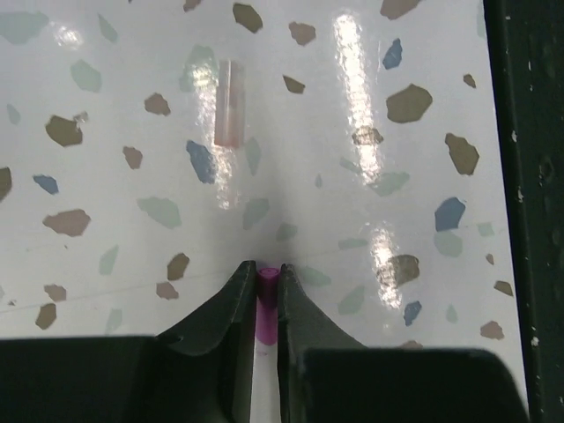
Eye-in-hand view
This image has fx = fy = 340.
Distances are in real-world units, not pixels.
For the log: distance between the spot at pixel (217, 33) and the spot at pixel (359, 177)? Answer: 8.2 cm
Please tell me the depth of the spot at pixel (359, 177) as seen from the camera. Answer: 14.4 cm
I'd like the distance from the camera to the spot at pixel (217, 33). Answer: 13.6 cm
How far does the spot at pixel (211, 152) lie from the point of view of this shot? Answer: 14.4 cm
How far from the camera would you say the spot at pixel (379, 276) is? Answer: 15.1 cm
